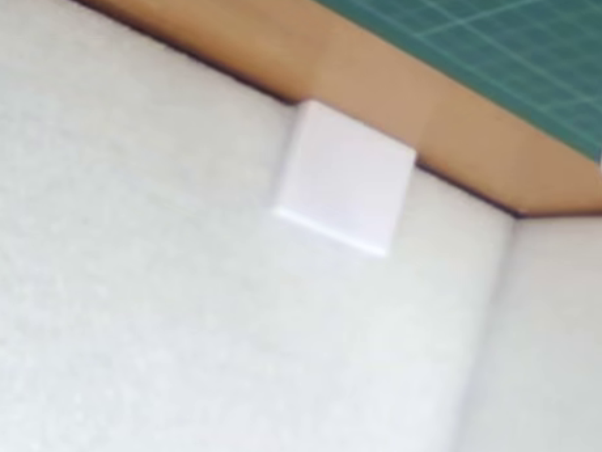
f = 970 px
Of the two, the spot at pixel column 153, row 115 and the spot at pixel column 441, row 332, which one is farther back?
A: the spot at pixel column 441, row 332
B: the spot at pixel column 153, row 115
A
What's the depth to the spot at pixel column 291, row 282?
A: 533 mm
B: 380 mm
A
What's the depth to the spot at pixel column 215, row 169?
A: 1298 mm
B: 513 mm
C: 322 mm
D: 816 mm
B
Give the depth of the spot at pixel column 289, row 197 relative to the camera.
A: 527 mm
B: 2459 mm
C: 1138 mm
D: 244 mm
A
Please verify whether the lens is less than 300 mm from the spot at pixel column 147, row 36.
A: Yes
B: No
B
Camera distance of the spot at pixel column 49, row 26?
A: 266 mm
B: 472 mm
B
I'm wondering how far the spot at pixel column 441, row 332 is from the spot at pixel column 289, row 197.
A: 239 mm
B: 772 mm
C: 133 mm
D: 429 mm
C
